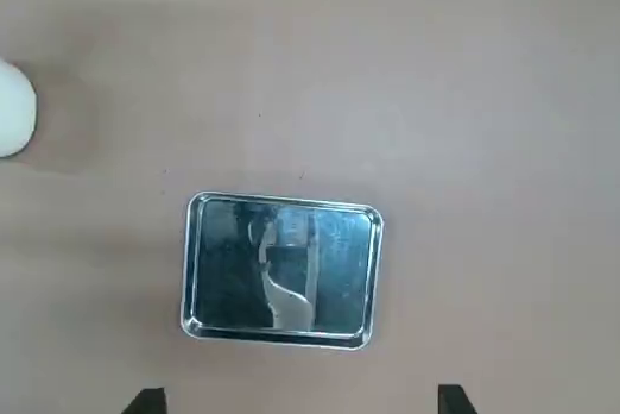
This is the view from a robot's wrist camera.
> What's the untouched metal tray's width?
A: 5.4cm B: 9.2cm C: 15.7cm D: 26.6cm
D: 26.6cm
